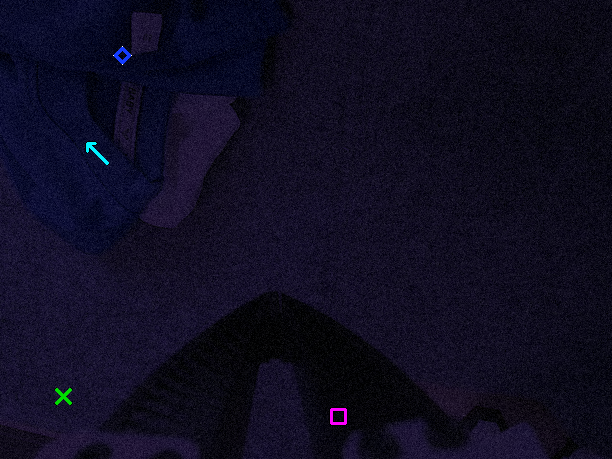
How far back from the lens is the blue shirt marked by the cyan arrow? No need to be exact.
21 cm
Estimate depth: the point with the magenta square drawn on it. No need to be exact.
8 cm
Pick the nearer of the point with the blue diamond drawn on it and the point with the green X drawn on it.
the point with the blue diamond drawn on it
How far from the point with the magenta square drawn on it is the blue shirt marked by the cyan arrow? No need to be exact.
19 cm
